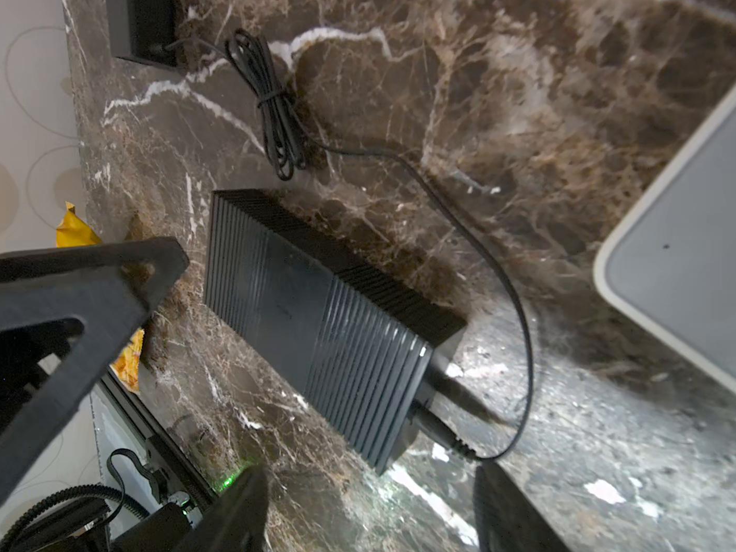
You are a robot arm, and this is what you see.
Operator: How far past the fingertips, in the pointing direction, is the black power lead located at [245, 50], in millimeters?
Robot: 139 mm.
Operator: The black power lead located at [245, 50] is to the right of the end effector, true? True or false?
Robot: False.
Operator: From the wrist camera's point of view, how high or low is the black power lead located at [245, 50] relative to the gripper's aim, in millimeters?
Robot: Up 105 mm.
